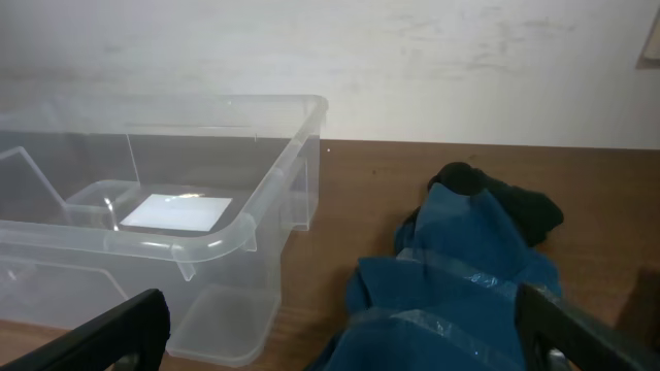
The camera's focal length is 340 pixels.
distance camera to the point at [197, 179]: 481 mm
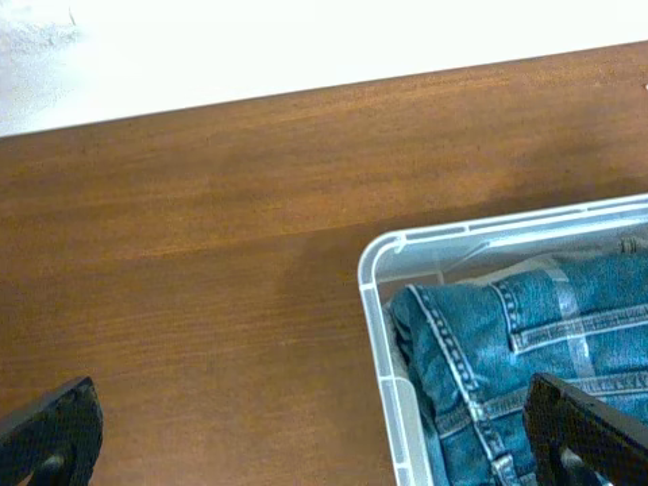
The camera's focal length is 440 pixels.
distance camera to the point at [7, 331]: 399 mm
